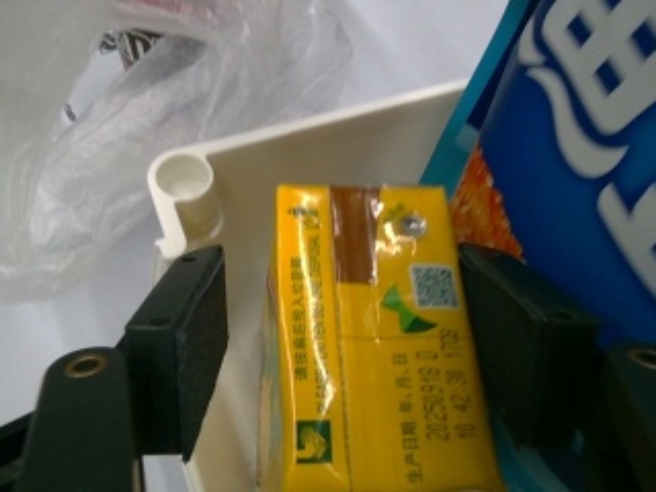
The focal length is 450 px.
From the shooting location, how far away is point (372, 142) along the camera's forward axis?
6.59 inches

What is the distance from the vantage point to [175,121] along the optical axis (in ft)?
0.548

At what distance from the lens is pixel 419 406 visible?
0.072m

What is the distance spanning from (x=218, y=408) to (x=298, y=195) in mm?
122

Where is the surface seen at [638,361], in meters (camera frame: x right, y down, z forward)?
(0.043, 0.016, 0.064)

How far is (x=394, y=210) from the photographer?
3.58 inches

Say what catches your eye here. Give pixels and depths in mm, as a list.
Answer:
- white bin (300, 144): 149 mm
- blue snack bag (626, 154): 81 mm
- yellow drink carton (372, 308): 87 mm

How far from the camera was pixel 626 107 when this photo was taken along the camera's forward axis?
3.17 inches

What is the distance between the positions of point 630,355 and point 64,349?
18.9cm

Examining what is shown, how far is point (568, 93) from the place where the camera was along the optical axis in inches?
3.61

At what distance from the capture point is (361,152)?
0.170 metres

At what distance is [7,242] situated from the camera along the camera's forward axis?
12.2cm

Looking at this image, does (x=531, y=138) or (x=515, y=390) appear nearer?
(x=515, y=390)

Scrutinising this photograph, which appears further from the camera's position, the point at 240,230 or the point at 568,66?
the point at 240,230

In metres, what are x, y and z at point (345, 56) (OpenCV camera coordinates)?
(0.010, -0.112, 0.263)

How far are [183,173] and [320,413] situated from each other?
0.090 meters

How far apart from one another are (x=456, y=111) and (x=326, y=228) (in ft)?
0.289

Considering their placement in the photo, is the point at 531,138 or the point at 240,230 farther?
the point at 240,230
